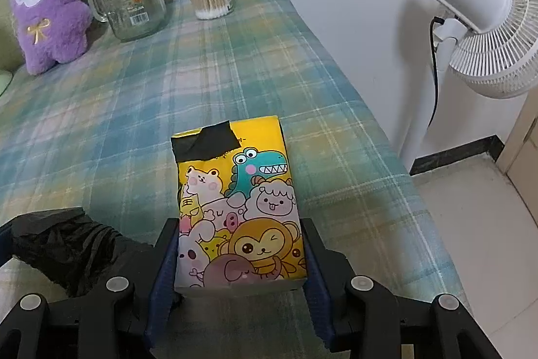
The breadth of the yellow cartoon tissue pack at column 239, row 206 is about 5 cm.
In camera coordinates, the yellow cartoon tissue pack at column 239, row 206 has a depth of 11 cm.
